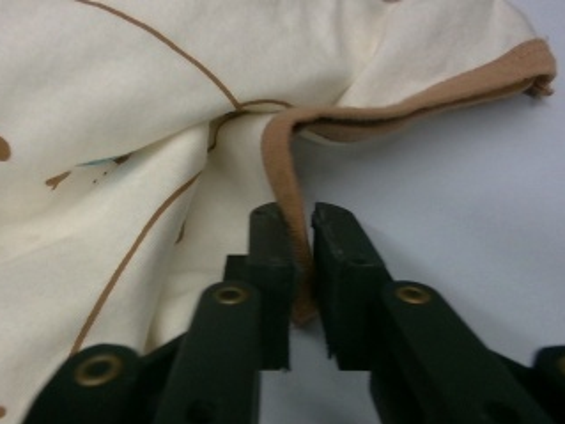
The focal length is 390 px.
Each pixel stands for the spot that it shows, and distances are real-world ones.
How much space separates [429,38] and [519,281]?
7.6cm

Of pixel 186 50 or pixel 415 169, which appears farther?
pixel 415 169

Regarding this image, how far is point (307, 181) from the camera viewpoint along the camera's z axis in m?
0.123

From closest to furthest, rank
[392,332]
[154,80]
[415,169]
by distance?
[392,332] → [154,80] → [415,169]

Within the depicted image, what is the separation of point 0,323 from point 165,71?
66 mm

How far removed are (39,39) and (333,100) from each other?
74 mm

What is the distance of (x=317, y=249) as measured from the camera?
0.285ft

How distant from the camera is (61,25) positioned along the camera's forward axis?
0.092m

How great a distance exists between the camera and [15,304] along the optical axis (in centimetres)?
7.2

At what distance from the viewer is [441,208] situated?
12.0 cm

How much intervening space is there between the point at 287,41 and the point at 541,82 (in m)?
0.083

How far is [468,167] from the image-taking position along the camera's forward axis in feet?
0.414

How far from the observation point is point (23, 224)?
0.088m

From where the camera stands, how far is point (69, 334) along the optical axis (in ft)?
0.231

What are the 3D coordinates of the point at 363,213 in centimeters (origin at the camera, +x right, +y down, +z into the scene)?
(2.5, 0.1, 11.9)

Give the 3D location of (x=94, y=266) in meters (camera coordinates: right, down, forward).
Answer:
(-0.038, 0.011, 0.076)

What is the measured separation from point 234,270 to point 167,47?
0.059 meters

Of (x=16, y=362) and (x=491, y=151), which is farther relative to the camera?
(x=491, y=151)

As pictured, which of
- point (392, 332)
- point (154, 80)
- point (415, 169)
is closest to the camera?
point (392, 332)

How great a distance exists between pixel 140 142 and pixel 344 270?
2.44 inches

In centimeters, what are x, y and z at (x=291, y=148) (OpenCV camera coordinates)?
(0.3, -2.1, 12.7)

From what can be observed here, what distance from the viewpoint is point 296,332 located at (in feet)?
0.318

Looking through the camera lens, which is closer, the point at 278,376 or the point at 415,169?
the point at 278,376
